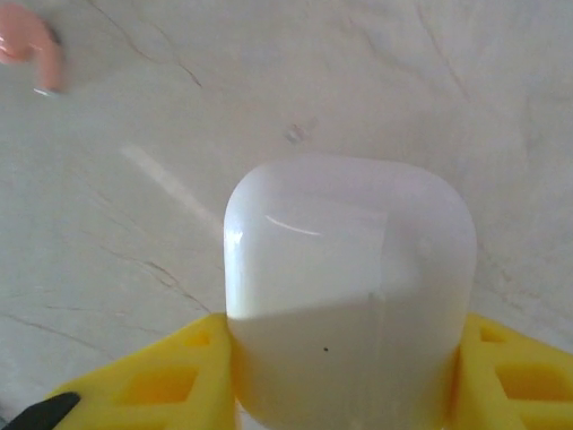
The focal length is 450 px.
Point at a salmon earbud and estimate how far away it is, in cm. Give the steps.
Position in the image: (25, 39)
Edges: (17, 63), (44, 19)
Size in pixels = √((44 − 17)² + (63 − 19)²) = 52 px
Real size ≈ 1.8 cm
Distance from the camera = focal length × real size ÷ size in pixels = 450 × 1.8 ÷ 52 = 15.6 cm
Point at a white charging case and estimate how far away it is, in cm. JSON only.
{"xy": [348, 242], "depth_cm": 6.7}
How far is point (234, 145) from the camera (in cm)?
14.9
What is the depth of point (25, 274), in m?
0.167
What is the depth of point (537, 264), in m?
0.136
